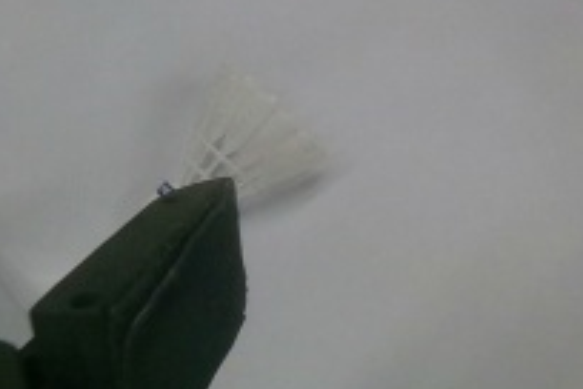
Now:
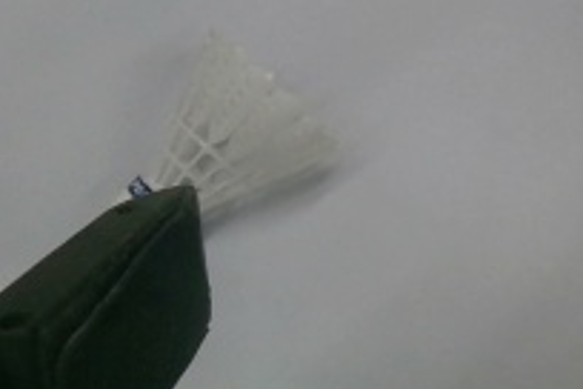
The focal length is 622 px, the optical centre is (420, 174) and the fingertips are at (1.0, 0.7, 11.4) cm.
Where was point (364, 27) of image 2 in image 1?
[343, 53]
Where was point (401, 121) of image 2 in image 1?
[378, 133]
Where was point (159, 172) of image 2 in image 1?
[183, 178]
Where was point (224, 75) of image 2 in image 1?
[236, 99]
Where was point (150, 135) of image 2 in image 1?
[171, 148]
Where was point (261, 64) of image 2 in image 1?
[265, 88]
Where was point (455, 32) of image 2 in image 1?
[420, 57]
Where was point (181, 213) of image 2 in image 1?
[223, 203]
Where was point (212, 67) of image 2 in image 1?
[226, 93]
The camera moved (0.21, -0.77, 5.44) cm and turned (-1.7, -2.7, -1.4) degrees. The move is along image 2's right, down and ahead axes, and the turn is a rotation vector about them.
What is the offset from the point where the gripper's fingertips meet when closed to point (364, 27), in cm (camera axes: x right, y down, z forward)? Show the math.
Same point in image 1: (343, 53)
Lens distortion: small, but the parallax is too slight for a reliable depth
Depth by eye ≈ 28.5 cm
Right of the camera = (x - centre x) × depth / focal length = (364 - 420) × 28.5 / 622 = -2.6 cm
Down from the camera = (y - centre y) × depth / focal length = (27 - 174) × 28.5 / 622 = -6.7 cm
From the fingertips = (right, down, depth) - fingertips = (-2.6, -6.7, 28.5) - (1.0, 0.7, 11.4) = (-3.6, -7.4, 17.1) cm
Would the fingertips close on that exact spot? no
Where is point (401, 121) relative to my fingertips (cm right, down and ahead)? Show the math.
Same point in image 1: (378, 133)
Lens distortion: small
Corrected for the turn = (378, 133) rotated by (1.7, 2.7, 1.4) degrees = (409, 114)
Disparity in x = 409 - 401 = 8 px, too small to triangulate
Depth by eye ≈ 27.4 cm
Right of the camera = (x - centre x) × depth / focal length = (401 - 420) × 27.4 / 622 = -0.8 cm
Down from the camera = (y - centre y) × depth / focal length = (121 - 174) × 27.4 / 622 = -2.3 cm
From the fingertips = (right, down, depth) - fingertips = (-0.8, -2.3, 27.4) - (1.0, 0.7, 11.4) = (-1.8, -3.0, 16.0) cm
Would the fingertips close on that exact spot? no
